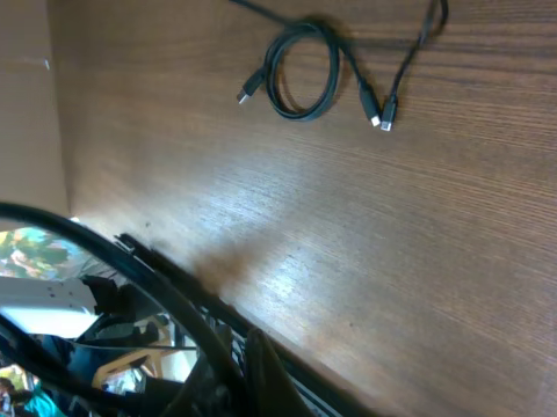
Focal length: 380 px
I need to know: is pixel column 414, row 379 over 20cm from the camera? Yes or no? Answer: yes
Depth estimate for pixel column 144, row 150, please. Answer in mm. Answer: 612mm
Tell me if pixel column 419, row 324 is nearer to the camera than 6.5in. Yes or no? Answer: no
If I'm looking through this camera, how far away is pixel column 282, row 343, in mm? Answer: 458mm
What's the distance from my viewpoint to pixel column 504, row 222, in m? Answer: 0.270m
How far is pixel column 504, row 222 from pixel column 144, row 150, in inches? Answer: 20.5in
